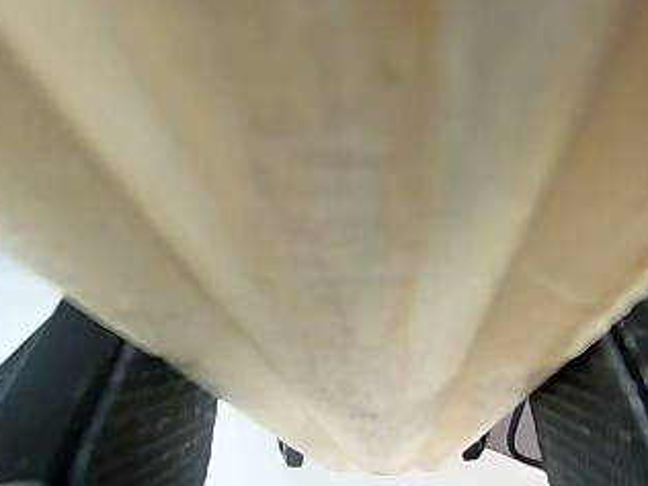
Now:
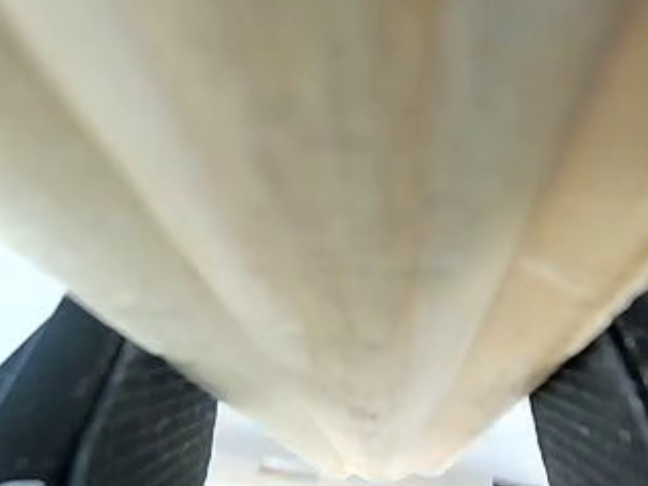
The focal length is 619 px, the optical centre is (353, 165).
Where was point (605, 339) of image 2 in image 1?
on the gripper
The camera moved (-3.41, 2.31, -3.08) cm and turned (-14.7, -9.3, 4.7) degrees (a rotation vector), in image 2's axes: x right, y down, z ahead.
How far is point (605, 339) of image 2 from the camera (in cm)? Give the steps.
Match in image 1: it moves with the camera, so can't triangulate
Depth: about 5.9 cm
